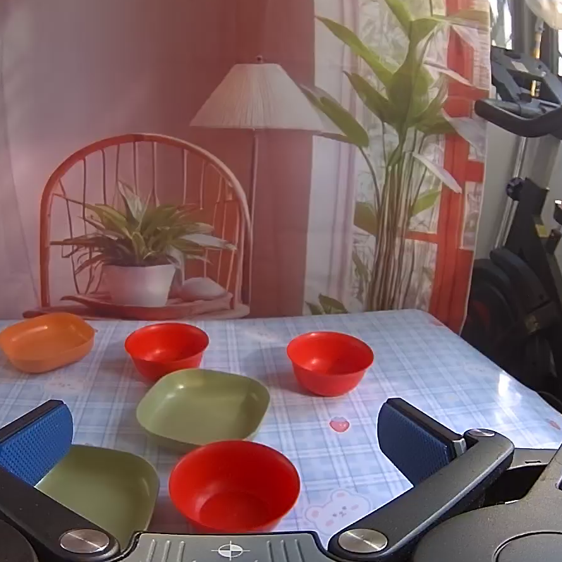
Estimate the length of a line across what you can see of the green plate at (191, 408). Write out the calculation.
Physical size ≈ 15.9 cm
Opposite edges: (138, 420), (268, 392)
Apparent size = √((268 − 138)² + (420 − 392)²) = 133 px
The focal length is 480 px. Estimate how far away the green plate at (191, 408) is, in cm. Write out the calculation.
Distance = focal length × physical size / apparent size = 480 × 15.9 / 133 = 57.4 cm
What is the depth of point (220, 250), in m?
0.913
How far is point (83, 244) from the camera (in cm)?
88.7
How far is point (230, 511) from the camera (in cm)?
41.3
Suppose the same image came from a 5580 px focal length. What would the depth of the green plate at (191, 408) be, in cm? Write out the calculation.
Distance = focal length × physical size / apparent size = 5580 × 15.9 / 133 = 667.1 cm
